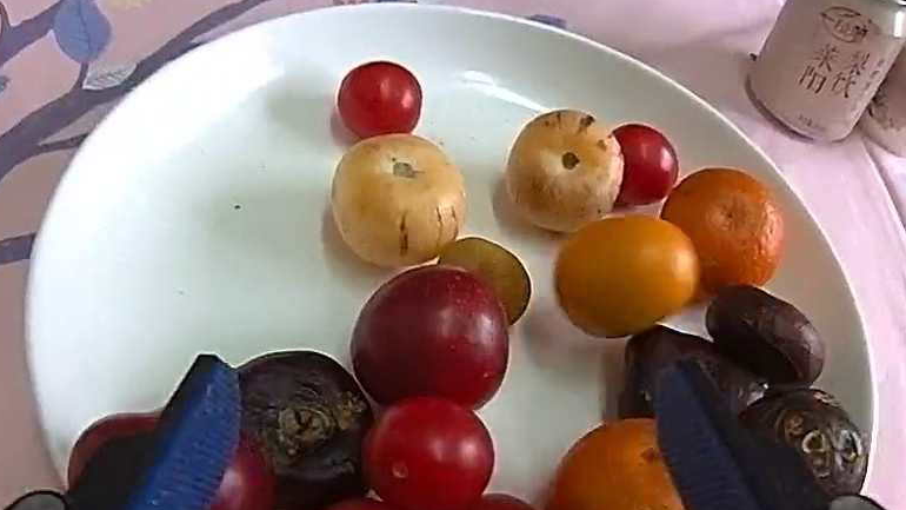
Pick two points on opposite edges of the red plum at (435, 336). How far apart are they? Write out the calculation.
Actual span ≈ 3.8 cm
Edges: (352, 334), (509, 338)
Span in pixels = √((509 − 352)² + (338 − 334)²) = 157 px
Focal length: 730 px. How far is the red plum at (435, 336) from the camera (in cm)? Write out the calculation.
Depth = focal length × actual span ÷ span in pixels = 730 × 3.8 ÷ 157 = 17.7 cm
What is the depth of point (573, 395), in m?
0.21
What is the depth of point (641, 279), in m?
0.20
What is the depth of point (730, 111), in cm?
34.2
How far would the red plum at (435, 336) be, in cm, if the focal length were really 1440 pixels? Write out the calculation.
Depth = focal length × actual span ÷ span in pixels = 1440 × 3.8 ÷ 157 = 34.9 cm
